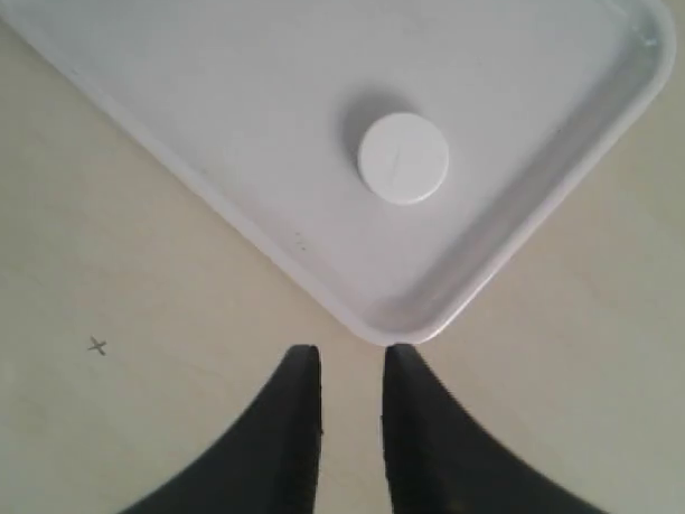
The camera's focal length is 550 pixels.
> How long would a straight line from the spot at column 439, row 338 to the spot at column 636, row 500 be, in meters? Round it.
Approximately 0.12m
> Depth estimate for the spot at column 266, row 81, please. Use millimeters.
Approximately 253mm
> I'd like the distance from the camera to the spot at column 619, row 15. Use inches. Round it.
Approximately 10in
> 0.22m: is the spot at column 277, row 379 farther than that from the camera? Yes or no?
No
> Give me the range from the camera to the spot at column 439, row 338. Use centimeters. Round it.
Approximately 26cm
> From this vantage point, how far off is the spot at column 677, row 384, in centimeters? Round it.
Approximately 26cm
